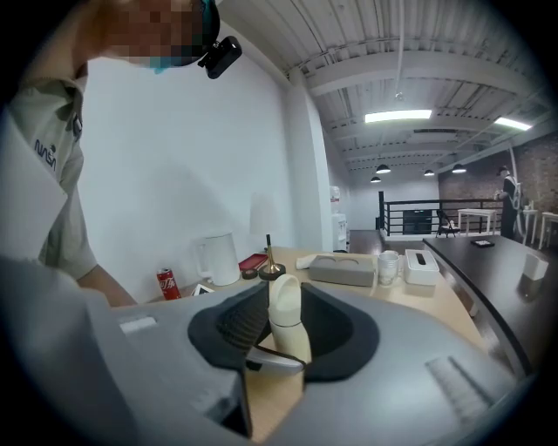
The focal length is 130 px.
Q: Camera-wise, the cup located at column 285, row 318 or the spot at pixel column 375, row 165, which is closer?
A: The cup located at column 285, row 318.
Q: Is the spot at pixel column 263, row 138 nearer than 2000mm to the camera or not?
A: Yes.
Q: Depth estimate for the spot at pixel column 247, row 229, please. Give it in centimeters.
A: 80.7cm.
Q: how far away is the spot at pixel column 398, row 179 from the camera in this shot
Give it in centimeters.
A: 384.8cm.
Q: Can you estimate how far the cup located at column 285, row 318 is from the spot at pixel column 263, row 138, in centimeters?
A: 112.3cm.
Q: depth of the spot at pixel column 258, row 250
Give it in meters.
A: 0.885m.
